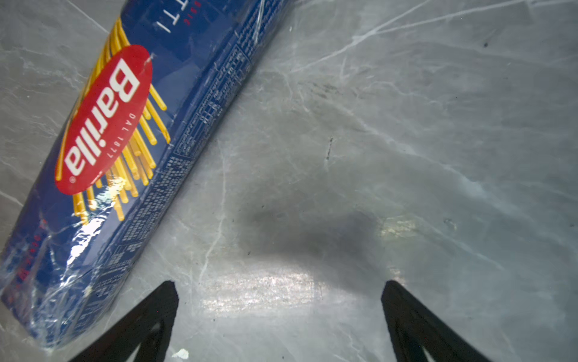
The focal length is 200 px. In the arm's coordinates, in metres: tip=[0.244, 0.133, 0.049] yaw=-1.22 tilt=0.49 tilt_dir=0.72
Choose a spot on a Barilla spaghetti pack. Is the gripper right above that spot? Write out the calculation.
Barilla spaghetti pack: pixel (181, 50)
Going straight down, the gripper lands at: (291, 257)
Offset right in the image ≈ -0.051 m
Offset up in the image ≈ 0.111 m
Image right, in the arm's axes = (cos(yaw), sin(yaw)) = (cos(-1.22), sin(-1.22)) = (0.344, -0.939)
Image up, in the arm's axes = (-sin(yaw), cos(yaw)) = (0.939, 0.344)
Move = offset right × image right + offset up × image up = -0.051 × (0.344, -0.939) + 0.111 × (0.939, 0.344) = (0.087, 0.086) m
Goal = tip + move = (0.244, 0.133) + (0.087, 0.086) = (0.331, 0.219) m
Length of the move = √(0.087² + 0.086²) = 0.122 m
Lined up (within 0.02 m)? 0.122 ≥ 0.02, so no
